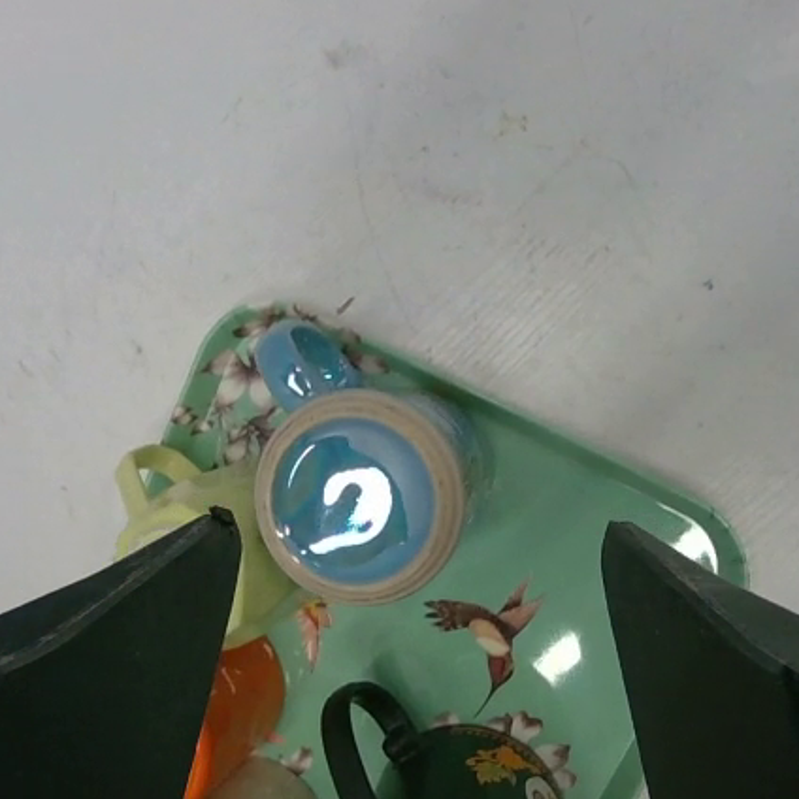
Which lateral side of the yellow-green mug at x=266, y=592, as seen in the photo, are the fingertips on? Format: JSON
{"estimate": "right"}

Which way, left or right, should the green tray at x=534, y=534 be dragged across the image to reach the yellow-green mug at x=266, y=592? Format: JSON
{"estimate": "left"}

Along the camera's axes, how far is it from the blue mug at x=372, y=473 to the yellow-green mug at x=266, y=592 in each of left/right, up/down and forward/back? Give it in inches. Positive means left and down and forward. Format: JSON
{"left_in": 1.8, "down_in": 2.0, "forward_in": 1.4}

